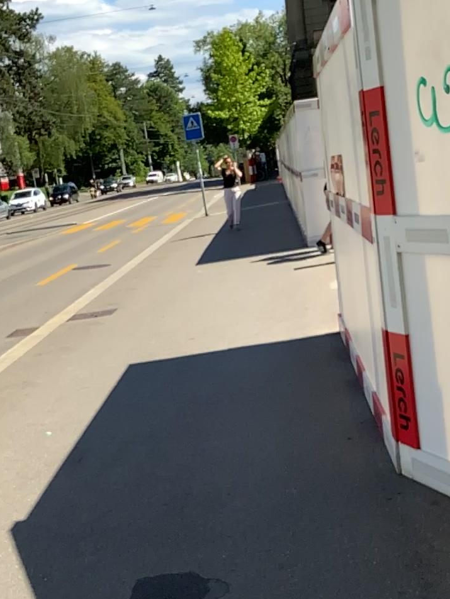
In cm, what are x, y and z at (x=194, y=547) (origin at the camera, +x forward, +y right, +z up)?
(388, -12, -96)

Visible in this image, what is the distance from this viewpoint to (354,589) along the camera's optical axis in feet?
10.9

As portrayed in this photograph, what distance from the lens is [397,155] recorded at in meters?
4.07

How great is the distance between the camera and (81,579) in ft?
12.1

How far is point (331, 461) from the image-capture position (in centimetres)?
473

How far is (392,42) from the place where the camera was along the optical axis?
3.93m

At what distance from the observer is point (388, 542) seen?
12.1ft

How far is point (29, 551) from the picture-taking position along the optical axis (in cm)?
406

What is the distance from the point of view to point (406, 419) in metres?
4.41

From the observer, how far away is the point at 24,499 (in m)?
4.92
